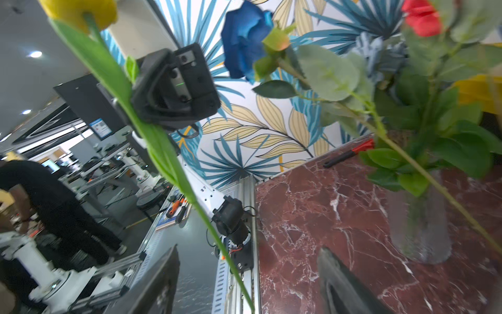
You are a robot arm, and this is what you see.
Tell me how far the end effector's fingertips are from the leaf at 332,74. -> 14.6cm
